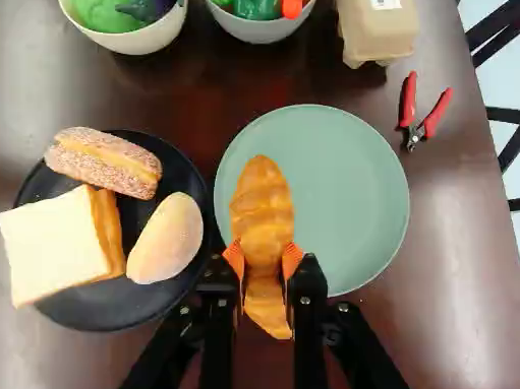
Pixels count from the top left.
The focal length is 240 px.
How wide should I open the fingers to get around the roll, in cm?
6.5
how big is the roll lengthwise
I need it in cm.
11.0
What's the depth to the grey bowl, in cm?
32.4
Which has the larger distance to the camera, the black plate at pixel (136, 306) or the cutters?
cutters
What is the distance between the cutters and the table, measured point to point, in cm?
35.0
